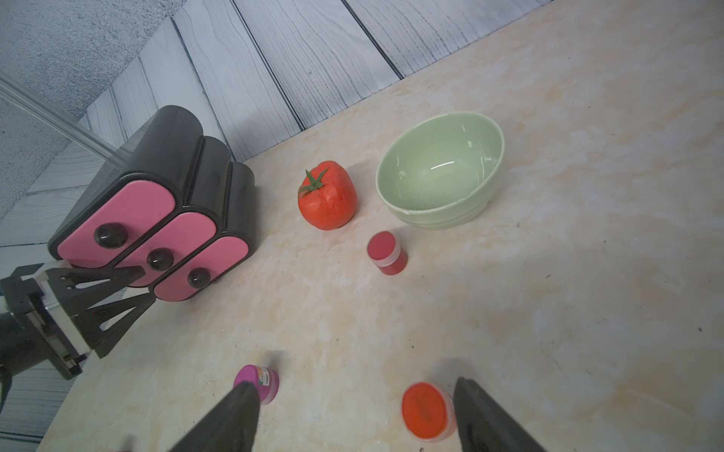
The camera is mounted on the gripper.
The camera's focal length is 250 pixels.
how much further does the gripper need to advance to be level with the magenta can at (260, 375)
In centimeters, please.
10.8
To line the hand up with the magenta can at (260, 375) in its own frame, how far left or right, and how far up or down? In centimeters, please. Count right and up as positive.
-9.9, -14.0
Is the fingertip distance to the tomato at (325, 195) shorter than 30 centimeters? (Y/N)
Y
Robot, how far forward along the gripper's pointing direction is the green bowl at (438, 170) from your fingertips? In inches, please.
8.5
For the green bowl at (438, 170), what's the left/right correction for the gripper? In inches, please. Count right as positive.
3.4
